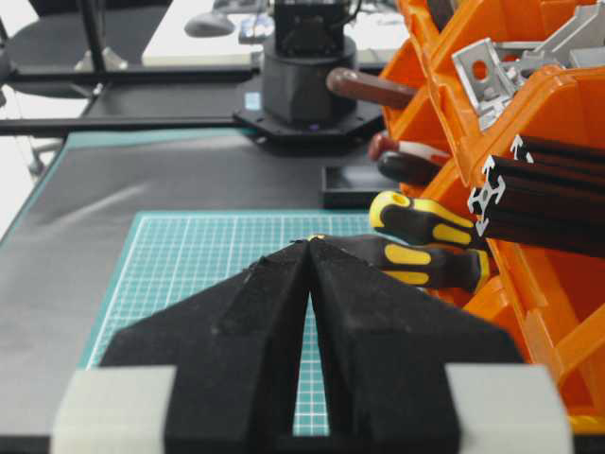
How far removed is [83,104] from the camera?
804 millimetres

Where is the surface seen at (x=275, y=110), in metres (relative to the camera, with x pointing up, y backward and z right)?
(0.144, -0.702, -0.027)

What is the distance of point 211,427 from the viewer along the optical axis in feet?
0.25

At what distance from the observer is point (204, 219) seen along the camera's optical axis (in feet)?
1.93

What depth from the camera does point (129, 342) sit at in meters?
0.08

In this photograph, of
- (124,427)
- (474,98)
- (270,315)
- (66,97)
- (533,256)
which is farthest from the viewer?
(66,97)

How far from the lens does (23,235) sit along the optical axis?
581 millimetres

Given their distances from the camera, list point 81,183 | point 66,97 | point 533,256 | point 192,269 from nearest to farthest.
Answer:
point 533,256
point 192,269
point 81,183
point 66,97

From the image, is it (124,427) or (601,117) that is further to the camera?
(601,117)

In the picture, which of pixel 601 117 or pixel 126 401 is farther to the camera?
pixel 601 117

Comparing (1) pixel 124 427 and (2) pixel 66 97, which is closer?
(1) pixel 124 427

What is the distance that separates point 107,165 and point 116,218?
103mm

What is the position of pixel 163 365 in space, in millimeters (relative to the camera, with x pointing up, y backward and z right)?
(-17, -79, -17)

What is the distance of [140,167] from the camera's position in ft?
2.19

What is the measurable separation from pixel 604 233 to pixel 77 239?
48.4 cm

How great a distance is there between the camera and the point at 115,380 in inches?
2.78

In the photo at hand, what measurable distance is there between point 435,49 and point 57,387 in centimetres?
34.1

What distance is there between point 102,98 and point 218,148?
21.7 centimetres

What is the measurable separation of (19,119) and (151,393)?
755mm

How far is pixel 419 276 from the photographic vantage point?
0.31m

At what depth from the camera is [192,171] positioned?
25.86 inches

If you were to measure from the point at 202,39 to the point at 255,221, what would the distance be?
1.525 feet

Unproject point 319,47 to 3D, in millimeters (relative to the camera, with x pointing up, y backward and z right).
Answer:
(199, -651, 22)
